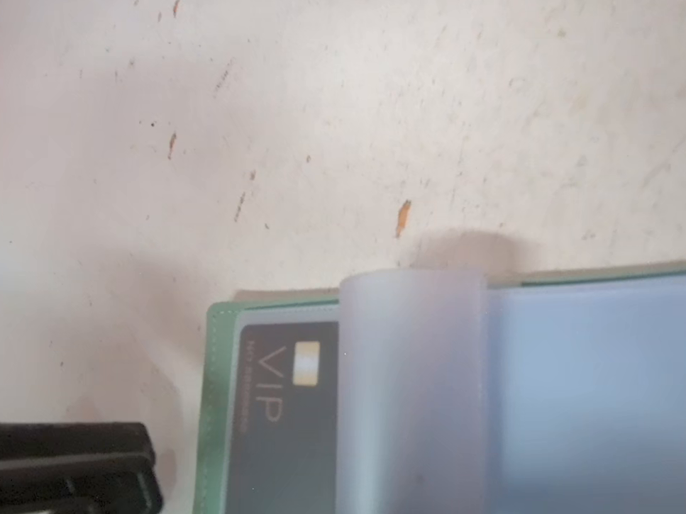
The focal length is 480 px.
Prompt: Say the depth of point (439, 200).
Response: 125 mm.

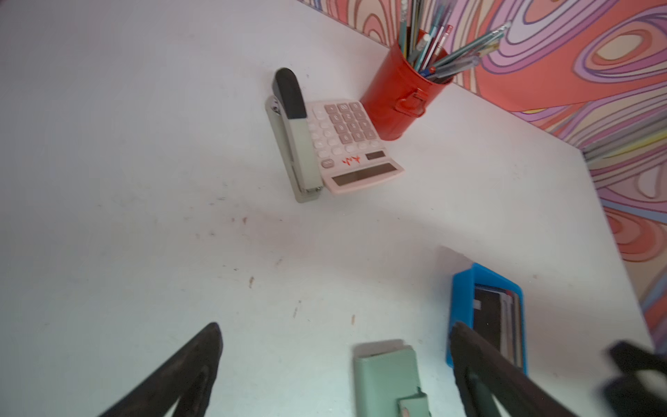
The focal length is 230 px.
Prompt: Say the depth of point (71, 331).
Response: 188 mm.

